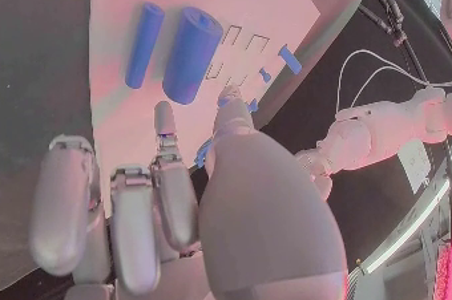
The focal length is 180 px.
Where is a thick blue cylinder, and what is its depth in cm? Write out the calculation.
Location: (153, 16)
Opposite edges: (134, 88), (155, 4)
Apparent size = √((155 - 134)² + (88 - 4)²) = 87 px
True size ≈ 4.8 cm
Depth = focal length × true size / apparent size = 180 × 4.8 / 87 = 9.9 cm
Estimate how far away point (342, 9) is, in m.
0.354
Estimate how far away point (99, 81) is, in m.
0.111
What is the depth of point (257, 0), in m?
0.152
